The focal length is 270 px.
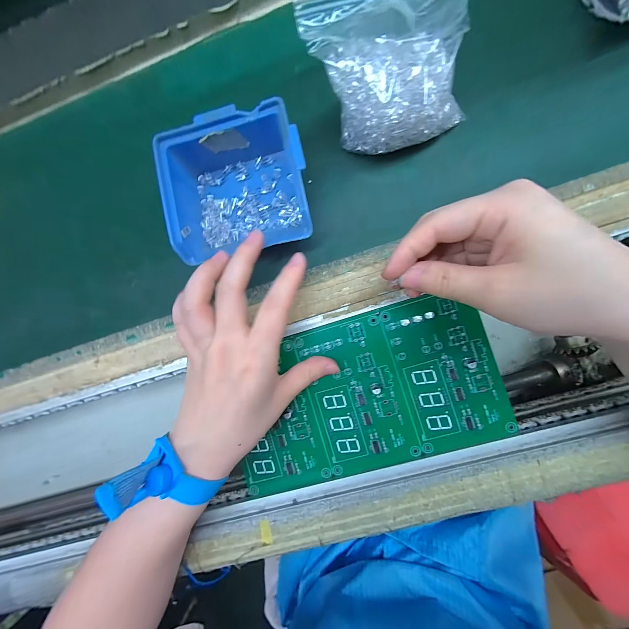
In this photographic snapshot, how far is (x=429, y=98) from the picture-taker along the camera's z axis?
0.177 metres

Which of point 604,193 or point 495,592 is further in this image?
point 495,592

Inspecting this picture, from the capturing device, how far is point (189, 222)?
0.215 metres

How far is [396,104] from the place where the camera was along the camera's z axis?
181 millimetres

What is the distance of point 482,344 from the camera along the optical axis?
0.222 meters

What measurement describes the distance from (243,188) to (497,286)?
20.6 cm

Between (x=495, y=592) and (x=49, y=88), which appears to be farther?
(x=495, y=592)

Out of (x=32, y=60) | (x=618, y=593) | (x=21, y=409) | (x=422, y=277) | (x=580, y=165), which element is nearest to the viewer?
(x=422, y=277)

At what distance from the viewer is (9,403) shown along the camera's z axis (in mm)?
265

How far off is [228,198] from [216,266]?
90 mm

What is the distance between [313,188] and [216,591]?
118.5cm

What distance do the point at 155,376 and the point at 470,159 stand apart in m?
0.328

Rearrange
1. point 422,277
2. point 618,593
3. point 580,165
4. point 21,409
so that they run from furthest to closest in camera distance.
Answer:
point 618,593
point 21,409
point 580,165
point 422,277

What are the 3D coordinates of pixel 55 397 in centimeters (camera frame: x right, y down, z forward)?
(-24.9, 8.0, 26.1)

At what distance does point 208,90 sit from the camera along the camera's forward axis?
253 millimetres

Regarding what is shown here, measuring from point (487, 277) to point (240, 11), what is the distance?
30.6 centimetres

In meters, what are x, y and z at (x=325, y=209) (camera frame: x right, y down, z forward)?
(0.009, -0.088, 0.228)

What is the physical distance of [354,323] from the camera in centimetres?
23.3

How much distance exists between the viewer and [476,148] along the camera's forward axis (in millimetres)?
214

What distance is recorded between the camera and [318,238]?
0.228 m

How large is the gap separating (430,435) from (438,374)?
5.1 centimetres

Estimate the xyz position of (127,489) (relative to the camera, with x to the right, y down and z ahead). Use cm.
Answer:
(-10.8, 10.1, 15.7)
